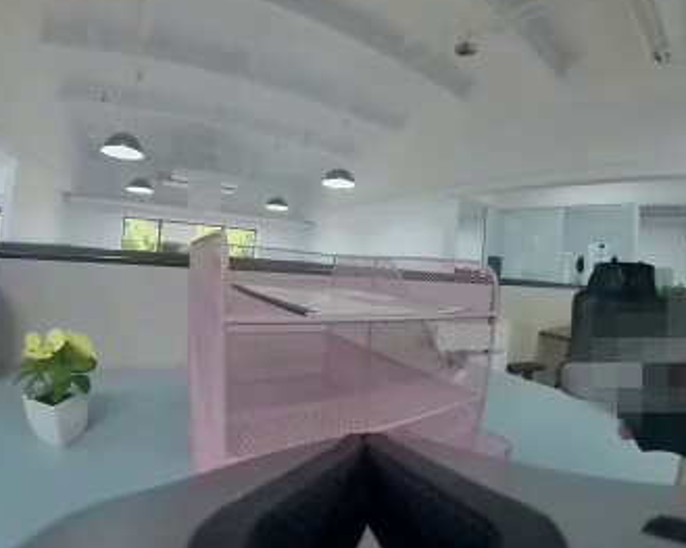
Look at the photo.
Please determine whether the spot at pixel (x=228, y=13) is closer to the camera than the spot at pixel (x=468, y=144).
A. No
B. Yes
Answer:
B.
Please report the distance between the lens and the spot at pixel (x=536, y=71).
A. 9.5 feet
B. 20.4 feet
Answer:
A.
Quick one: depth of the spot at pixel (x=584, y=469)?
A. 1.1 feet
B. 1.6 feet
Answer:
A.
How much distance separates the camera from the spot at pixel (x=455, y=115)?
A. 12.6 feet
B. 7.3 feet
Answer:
A.
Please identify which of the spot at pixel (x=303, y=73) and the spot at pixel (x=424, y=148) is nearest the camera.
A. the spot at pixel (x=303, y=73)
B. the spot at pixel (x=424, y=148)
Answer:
A.
